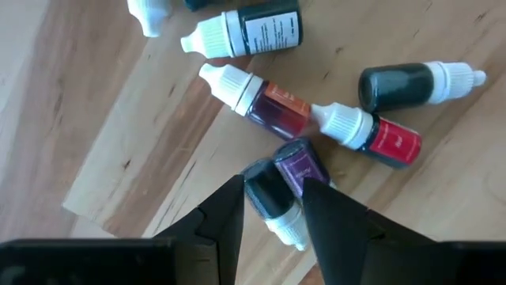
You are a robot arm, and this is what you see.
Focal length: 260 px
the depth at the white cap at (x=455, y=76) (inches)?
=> About 4.0 inches from the camera.
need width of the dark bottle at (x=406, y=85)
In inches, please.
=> roughly 0.6 inches
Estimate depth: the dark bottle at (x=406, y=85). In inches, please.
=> Depth: 4.0 inches.
